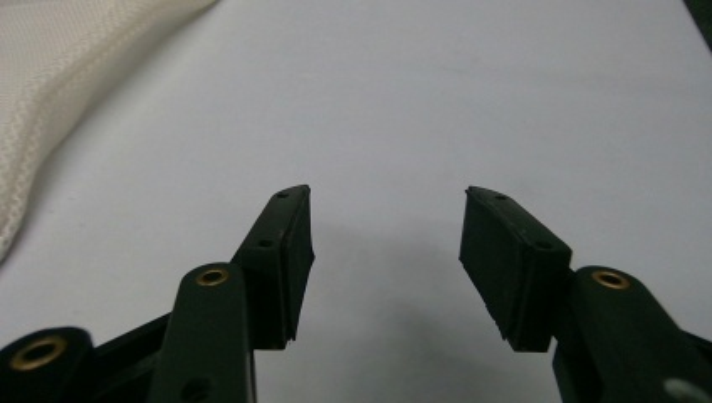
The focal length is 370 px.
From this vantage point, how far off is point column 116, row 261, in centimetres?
15.2
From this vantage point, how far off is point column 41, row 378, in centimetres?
5.3
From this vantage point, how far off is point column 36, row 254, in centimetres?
15.6
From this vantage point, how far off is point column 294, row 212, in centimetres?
9.0
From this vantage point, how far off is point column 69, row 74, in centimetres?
21.3
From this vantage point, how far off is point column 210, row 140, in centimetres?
19.1
